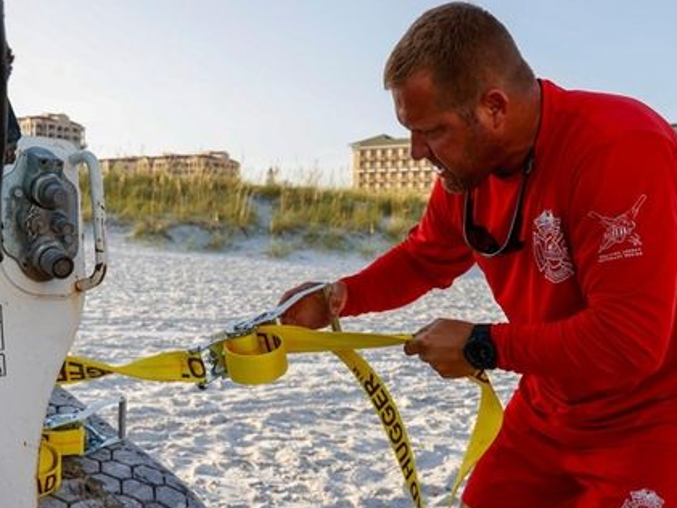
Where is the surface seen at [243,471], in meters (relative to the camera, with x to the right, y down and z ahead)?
(-0.50, 1.14, 4.98)

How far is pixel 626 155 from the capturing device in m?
2.21

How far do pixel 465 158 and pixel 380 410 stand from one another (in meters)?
0.86

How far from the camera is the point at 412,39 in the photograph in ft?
7.72

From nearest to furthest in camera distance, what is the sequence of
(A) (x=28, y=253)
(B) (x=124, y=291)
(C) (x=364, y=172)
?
(A) (x=28, y=253), (B) (x=124, y=291), (C) (x=364, y=172)

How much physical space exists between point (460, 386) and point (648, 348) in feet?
18.6

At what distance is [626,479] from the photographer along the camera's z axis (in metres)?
2.35

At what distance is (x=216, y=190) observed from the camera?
23.0 m

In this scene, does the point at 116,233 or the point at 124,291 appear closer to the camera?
the point at 124,291

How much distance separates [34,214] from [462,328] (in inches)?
43.6

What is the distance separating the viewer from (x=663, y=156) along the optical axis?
87.9 inches

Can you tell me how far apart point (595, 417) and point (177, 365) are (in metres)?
1.11

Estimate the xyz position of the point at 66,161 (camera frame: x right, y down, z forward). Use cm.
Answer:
(-52, -18, 182)

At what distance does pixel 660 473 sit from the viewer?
2329mm

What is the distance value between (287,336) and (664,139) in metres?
1.13

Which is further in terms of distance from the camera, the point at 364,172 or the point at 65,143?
the point at 364,172

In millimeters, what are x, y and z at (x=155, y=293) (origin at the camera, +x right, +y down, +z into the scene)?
(-2439, 525, 12689)

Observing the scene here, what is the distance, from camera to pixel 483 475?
2832 millimetres

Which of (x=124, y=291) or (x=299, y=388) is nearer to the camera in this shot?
(x=299, y=388)

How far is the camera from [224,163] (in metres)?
28.1

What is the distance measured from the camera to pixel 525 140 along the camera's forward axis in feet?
7.89

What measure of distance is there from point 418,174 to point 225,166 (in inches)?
1292

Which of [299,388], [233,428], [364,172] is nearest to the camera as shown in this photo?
[233,428]
